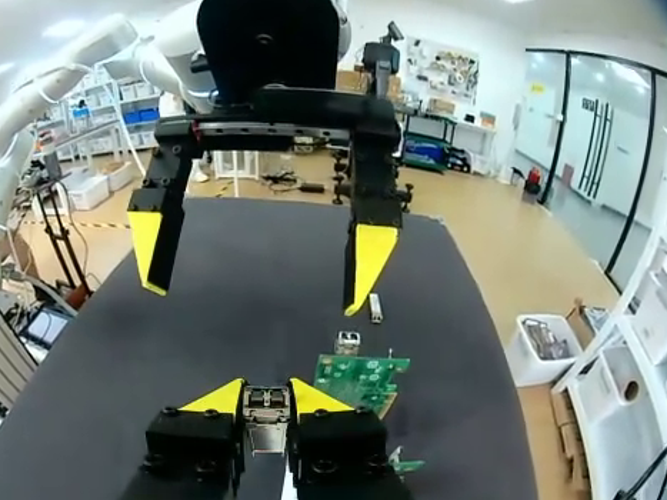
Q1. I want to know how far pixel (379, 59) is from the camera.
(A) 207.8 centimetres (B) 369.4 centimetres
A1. (A)

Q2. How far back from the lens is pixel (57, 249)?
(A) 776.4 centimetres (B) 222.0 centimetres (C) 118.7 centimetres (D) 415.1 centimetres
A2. (C)

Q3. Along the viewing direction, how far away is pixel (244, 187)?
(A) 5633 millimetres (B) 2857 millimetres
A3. (B)

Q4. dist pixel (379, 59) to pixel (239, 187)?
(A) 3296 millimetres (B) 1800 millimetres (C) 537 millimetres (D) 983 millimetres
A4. (B)

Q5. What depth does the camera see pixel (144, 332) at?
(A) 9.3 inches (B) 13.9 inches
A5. (B)

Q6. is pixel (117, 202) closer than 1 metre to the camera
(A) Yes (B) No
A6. (B)

